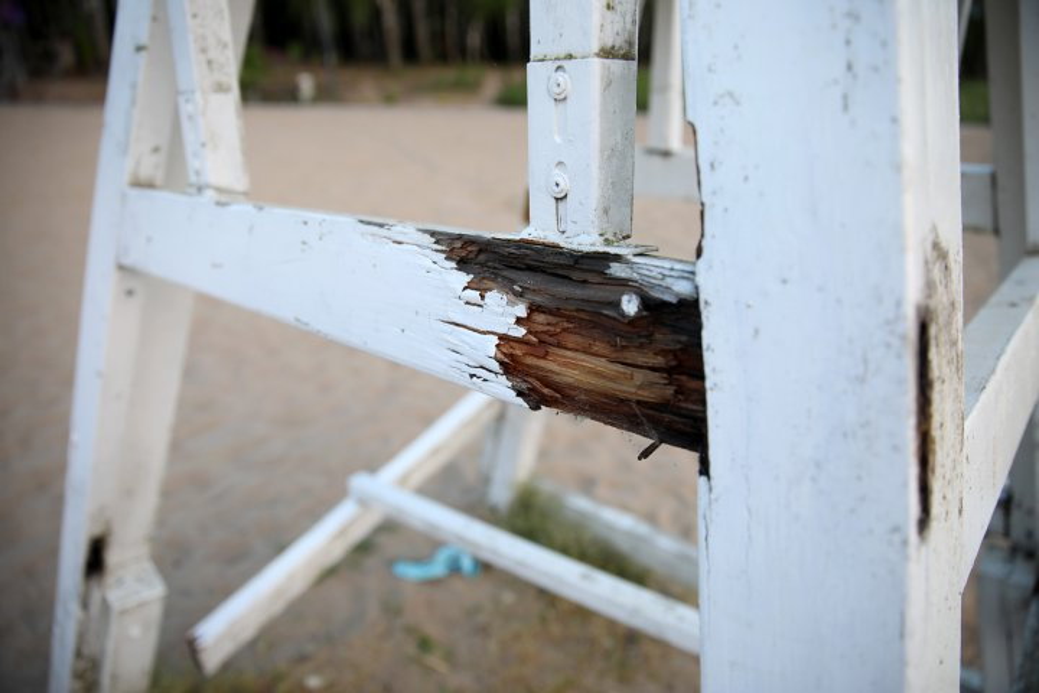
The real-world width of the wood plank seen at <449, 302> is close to 0.17 m.
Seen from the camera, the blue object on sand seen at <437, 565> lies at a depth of 2.96 m.
